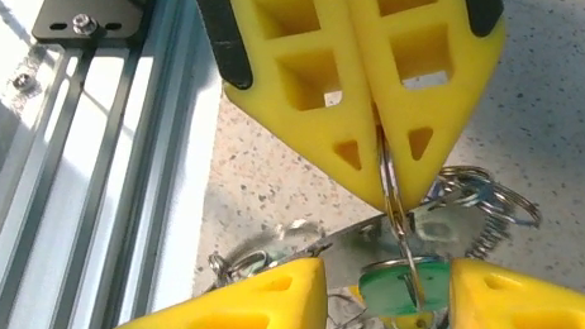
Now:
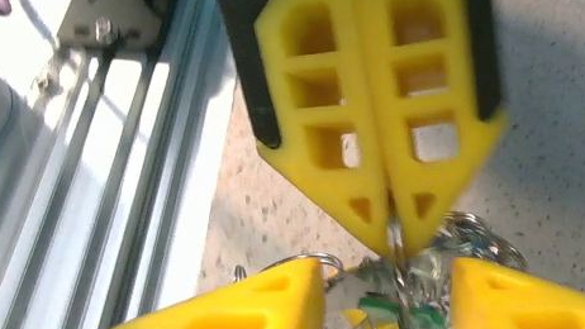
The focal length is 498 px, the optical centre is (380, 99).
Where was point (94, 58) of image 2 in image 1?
[73, 57]
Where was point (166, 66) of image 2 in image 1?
[150, 58]
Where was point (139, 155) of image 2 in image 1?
[125, 149]
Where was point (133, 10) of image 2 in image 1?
[112, 2]
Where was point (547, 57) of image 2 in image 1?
[547, 25]
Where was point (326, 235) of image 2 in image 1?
[329, 220]
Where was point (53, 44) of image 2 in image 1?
[29, 42]
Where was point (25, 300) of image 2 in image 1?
[7, 309]
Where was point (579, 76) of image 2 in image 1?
[581, 41]
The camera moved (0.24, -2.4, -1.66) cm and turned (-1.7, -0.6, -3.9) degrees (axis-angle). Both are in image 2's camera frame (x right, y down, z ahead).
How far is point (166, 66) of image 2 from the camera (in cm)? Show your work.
Same point in image 1: (150, 58)
Lens distortion: small
With the camera's turn undone = (150, 58) rotated by (1.7, 0.6, 3.9) degrees = (159, 28)
Disparity in y = 28 − 66 = -38 px
Pixels from centre = 28 − 99 = -71 px
Depth = (focal length × move down − pixels from centre × move ahead) / disparity = (498 × (-2.4) − (-71) × (-1.66)) / (-38) = (-1195.2 − 117.86) / (-38) = -1313.06 / (-38) = 34.6 cm
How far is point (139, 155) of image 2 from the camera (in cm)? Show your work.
Same point in image 1: (125, 149)
Lens distortion: small
With the camera's turn undone = (125, 149) rotated by (1.7, 0.6, 3.9) degrees = (130, 117)
Disparity in y = 117 − 155 = -38 px
Pixels from centre = 117 − 99 = 18 px
Depth = (focal length × move down − pixels from centre × move ahead) / disparity = (498 × (-2.4) − 18 × (-1.66)) / (-38) = (-1195.2 − (-29.88)) / (-38) = -1165.32 / (-38) = 30.7 cm
